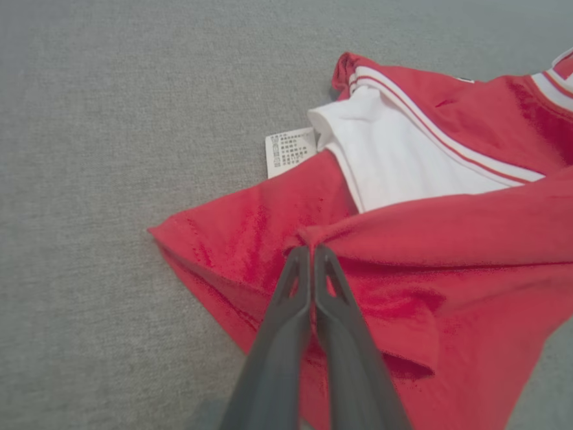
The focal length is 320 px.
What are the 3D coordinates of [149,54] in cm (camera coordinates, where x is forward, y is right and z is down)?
(19.9, -8.0, -9.5)

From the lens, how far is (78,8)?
217mm

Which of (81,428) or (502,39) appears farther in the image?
(502,39)

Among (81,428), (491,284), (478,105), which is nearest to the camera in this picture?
(81,428)

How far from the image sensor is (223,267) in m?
0.129

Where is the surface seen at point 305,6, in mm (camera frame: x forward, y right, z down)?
(267, 16, -172)

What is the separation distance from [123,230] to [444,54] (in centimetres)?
27.7

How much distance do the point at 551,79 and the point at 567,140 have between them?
0.055 m

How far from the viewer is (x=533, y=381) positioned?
0.138m

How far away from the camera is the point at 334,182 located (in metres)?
0.140

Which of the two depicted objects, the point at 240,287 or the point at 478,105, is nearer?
the point at 240,287

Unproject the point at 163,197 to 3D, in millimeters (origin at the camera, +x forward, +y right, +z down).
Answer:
(148, -55, -8)

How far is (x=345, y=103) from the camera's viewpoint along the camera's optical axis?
0.512ft

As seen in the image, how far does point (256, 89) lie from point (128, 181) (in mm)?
91

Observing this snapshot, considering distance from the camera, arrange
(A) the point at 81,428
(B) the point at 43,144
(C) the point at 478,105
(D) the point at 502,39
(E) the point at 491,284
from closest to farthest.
(A) the point at 81,428 → (E) the point at 491,284 → (B) the point at 43,144 → (C) the point at 478,105 → (D) the point at 502,39

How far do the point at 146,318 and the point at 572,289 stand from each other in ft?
0.665

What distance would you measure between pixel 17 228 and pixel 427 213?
0.167 meters

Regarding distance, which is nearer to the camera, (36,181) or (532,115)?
(36,181)

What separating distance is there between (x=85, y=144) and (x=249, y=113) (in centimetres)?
8.1

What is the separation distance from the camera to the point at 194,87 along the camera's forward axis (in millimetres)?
188

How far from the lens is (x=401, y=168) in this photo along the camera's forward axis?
0.153m

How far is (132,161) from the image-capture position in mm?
156

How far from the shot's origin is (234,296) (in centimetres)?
12.4
